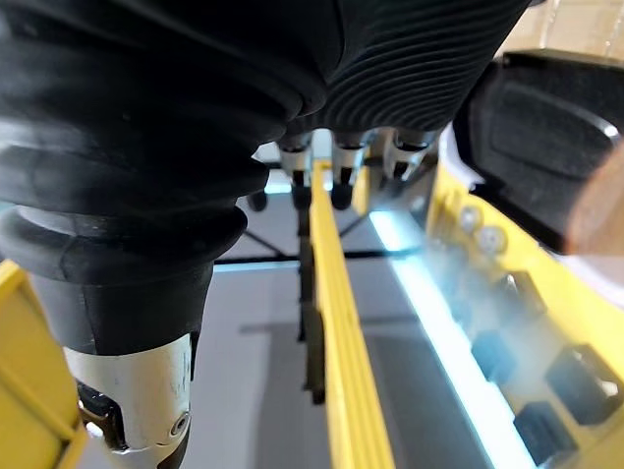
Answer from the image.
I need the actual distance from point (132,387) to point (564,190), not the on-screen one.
335 millimeters.
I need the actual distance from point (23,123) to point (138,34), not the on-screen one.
21 millimeters.
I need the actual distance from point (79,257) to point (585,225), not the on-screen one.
337 millimeters.
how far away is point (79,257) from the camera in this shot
52 millimeters.
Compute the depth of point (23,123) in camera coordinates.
41 millimeters.
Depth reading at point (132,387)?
70 millimeters.
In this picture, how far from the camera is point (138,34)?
38 millimeters.
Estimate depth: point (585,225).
254 millimeters.
